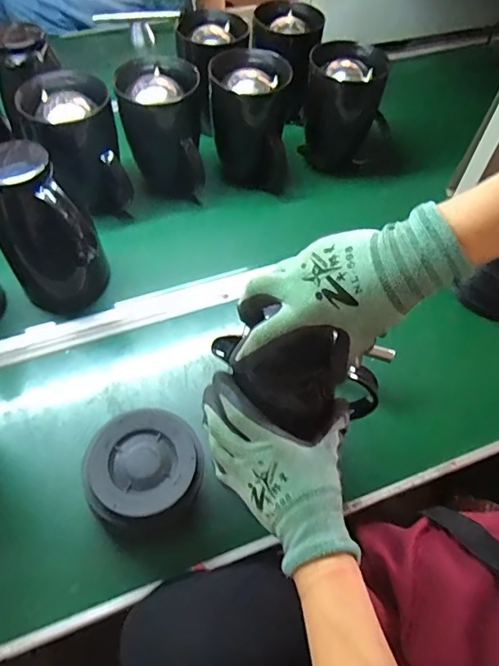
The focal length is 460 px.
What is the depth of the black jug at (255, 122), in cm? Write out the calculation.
Opposite edges: (250, 49), (246, 188)
True size ≈ 24.3 cm
Size in the image = √((250 − 246)² + (188 − 49)²) = 139 px
Distance = focal length × true size / size in the image = 460 × 24.3 / 139 = 80.4 cm
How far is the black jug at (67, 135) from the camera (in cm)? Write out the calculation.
Opposite edges: (57, 70), (93, 216)
True size ≈ 24.0 cm
Size in the image = √((93 − 57)² + (216 − 70)²) = 150 px
Distance = focal length × true size / size in the image = 460 × 24.0 / 150 = 73.6 cm
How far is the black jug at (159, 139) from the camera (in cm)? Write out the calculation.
Opposite edges: (157, 56), (165, 198)
True size ≈ 23.8 cm
Size in the image = √((165 − 157)² + (198 − 56)²) = 142 px
Distance = focal length × true size / size in the image = 460 × 23.8 / 142 = 77.1 cm
